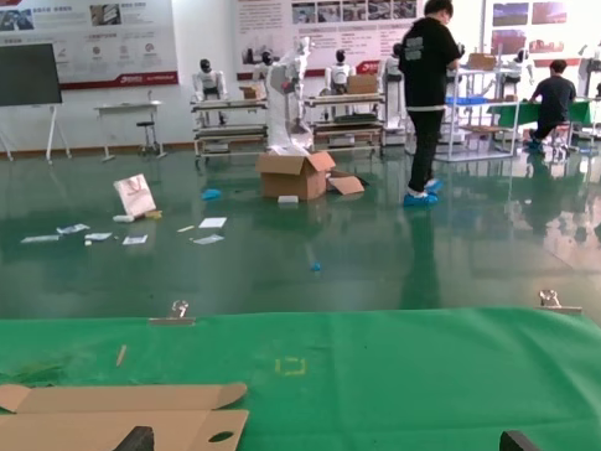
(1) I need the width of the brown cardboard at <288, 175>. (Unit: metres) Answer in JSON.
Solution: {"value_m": 0.35}
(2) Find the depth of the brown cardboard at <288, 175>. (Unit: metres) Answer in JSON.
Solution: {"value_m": 4.39}
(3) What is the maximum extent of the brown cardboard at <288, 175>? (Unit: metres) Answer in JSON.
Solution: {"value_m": 0.58}
